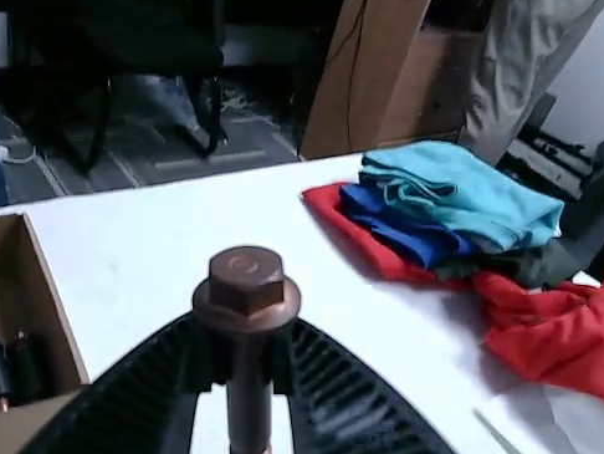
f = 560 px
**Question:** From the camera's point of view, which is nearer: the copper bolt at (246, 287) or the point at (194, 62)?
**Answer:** copper bolt at (246, 287)

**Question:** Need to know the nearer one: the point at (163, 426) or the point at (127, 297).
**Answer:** point at (163, 426)

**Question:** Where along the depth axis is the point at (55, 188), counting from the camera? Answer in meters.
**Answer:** 1.711

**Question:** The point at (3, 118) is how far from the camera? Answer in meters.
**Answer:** 1.959

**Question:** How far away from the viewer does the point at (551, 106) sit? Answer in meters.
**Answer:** 2.550

